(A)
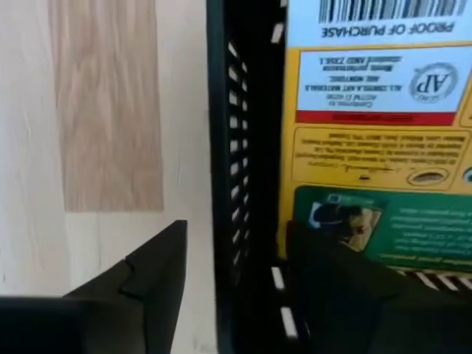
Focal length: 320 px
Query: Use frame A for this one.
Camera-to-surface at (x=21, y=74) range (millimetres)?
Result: About 131 millimeters
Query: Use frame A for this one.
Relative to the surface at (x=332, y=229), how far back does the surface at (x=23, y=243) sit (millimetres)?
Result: About 39 millimeters
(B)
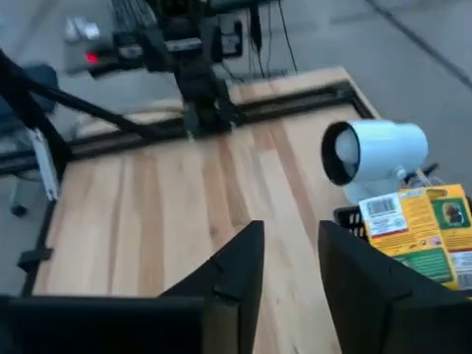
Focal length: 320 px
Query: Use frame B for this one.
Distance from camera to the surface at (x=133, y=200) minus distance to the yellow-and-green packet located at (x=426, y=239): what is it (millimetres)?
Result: About 381 millimeters
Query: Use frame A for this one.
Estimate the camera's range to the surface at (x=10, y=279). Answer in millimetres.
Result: About 144 millimeters
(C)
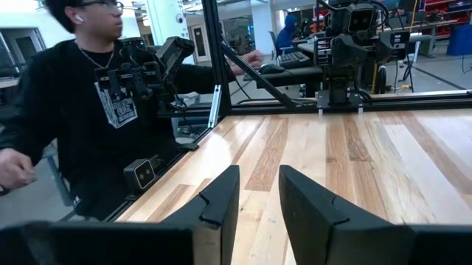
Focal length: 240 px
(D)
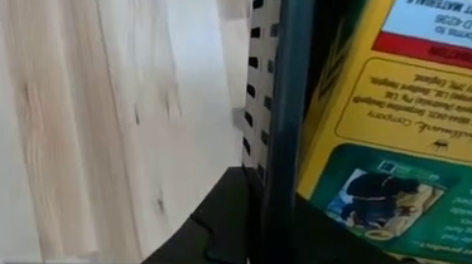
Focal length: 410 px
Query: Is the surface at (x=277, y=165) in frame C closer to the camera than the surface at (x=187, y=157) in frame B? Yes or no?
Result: Yes
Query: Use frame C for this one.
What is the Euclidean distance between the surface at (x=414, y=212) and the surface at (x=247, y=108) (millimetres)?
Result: About 579 millimeters
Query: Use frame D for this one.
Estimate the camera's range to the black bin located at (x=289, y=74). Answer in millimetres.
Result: About 67 millimeters
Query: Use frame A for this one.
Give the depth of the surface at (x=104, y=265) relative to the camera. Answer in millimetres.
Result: About 143 millimeters
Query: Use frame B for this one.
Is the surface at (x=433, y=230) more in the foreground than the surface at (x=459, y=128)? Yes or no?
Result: Yes
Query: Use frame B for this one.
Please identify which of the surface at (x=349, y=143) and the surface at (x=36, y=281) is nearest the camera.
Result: The surface at (x=349, y=143)
